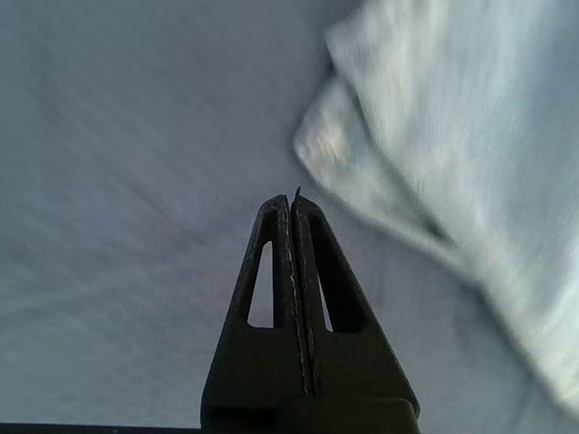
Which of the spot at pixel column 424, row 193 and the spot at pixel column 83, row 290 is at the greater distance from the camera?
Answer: spot at pixel column 424, row 193
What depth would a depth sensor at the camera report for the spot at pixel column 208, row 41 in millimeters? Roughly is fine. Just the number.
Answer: 154
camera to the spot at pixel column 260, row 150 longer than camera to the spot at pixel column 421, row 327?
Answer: No
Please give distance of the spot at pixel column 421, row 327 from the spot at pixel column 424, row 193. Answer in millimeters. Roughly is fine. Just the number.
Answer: 75
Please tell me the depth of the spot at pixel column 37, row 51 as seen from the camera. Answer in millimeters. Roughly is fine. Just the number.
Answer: 137
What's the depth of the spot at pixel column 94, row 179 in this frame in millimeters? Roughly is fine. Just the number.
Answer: 153
